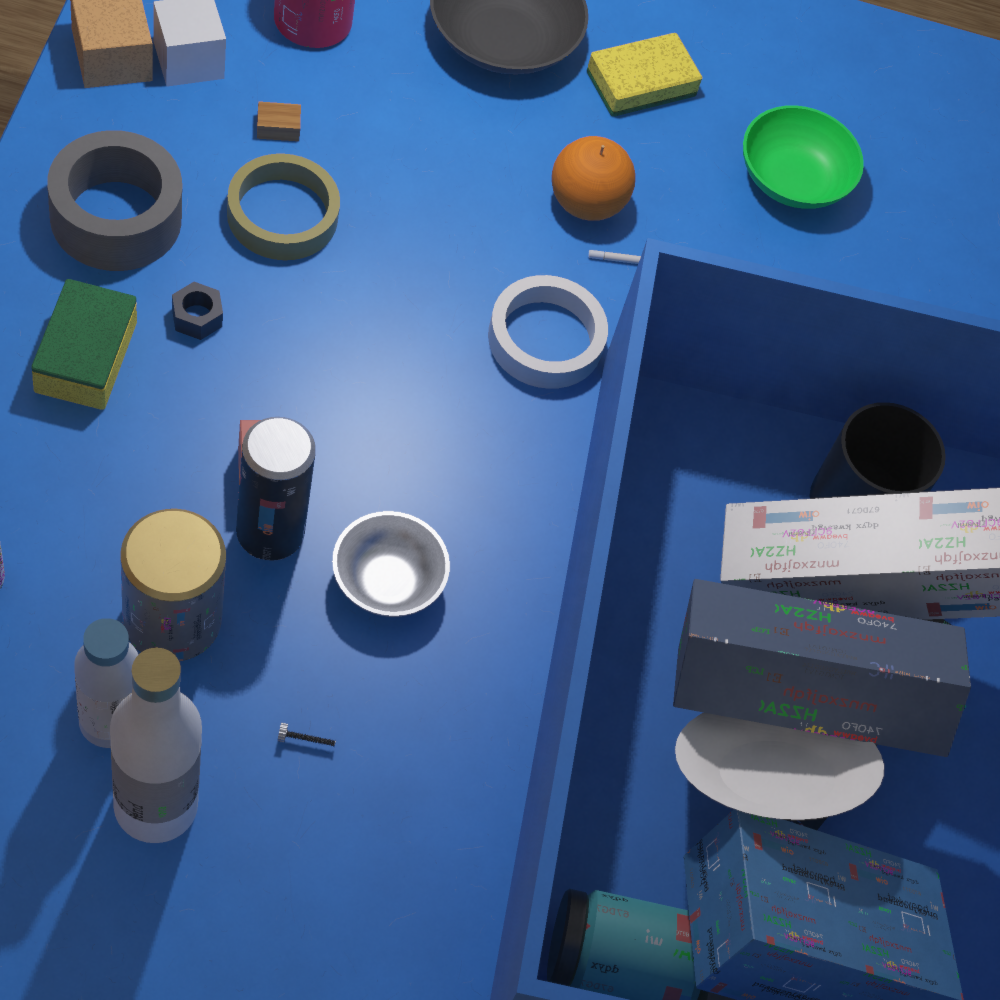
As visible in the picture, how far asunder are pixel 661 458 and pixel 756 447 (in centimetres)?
8.3

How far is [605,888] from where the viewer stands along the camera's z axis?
147.5cm

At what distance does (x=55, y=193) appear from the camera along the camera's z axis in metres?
1.649

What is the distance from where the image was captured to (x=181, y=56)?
175.3cm

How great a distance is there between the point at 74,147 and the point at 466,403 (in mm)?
387

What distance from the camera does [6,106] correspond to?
2741 millimetres

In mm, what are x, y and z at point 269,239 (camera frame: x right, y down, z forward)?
(-192, -216, 1687)

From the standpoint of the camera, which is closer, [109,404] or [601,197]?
[109,404]

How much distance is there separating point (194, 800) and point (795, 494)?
1.837 feet

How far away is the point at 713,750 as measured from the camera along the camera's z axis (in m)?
1.435

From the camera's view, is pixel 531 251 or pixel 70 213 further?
pixel 531 251

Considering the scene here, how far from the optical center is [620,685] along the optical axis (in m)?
1.557

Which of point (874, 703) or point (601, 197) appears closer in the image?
point (874, 703)

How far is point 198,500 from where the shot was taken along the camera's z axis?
158.5cm

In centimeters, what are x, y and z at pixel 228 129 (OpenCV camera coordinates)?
(-23.6, -32.3, 176.8)

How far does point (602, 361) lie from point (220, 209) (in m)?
0.349

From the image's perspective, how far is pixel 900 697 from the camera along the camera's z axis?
1.408m
